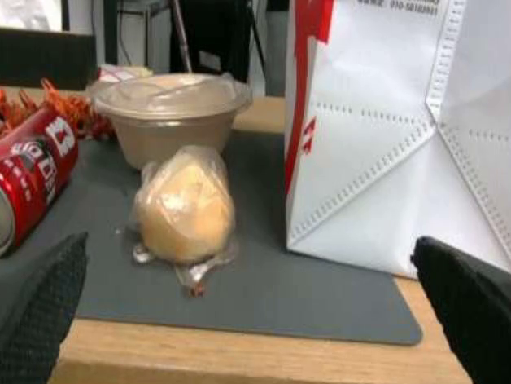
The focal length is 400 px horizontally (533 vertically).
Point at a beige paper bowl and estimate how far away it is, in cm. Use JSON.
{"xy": [150, 123], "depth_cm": 37.7}
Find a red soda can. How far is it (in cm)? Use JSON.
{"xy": [2, 192], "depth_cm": 28.3}
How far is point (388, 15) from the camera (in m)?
0.266
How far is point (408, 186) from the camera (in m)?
0.296
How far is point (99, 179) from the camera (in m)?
0.423
